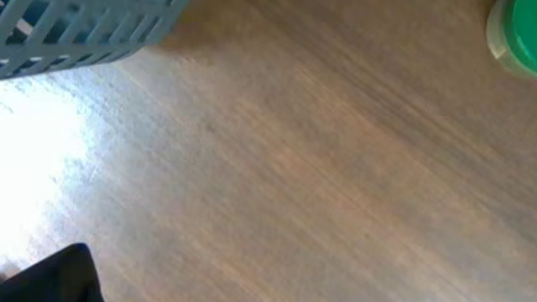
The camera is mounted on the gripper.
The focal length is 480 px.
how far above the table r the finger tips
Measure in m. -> 0.262 m
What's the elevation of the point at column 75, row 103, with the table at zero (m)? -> 0.000 m
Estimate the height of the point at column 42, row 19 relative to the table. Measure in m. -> 0.163 m
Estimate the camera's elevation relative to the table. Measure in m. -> 0.355 m
